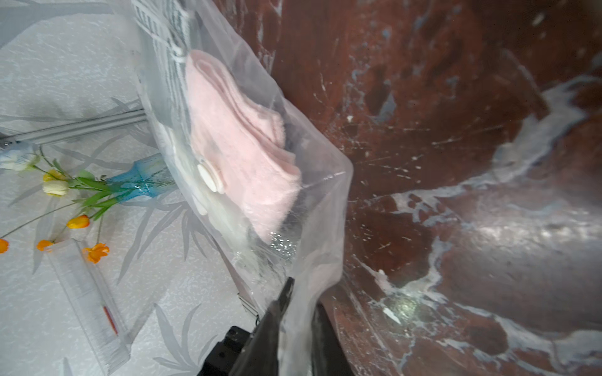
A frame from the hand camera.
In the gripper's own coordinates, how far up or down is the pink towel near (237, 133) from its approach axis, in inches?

up by 1.6 in

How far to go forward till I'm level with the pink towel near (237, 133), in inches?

approx. 5.7 in

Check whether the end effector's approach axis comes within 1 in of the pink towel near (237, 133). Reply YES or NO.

NO

